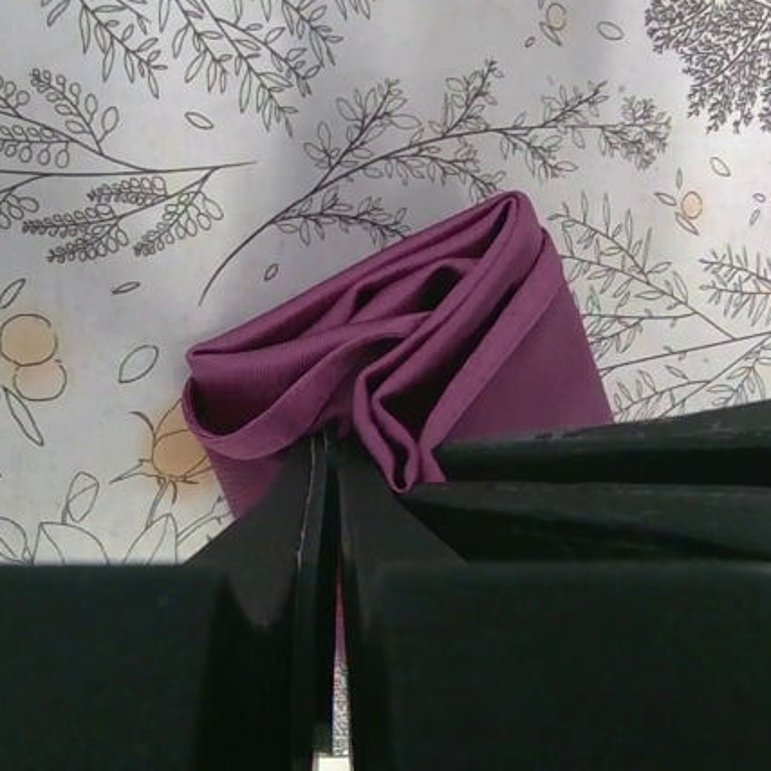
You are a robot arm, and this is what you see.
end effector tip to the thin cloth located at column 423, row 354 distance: 2.4 cm
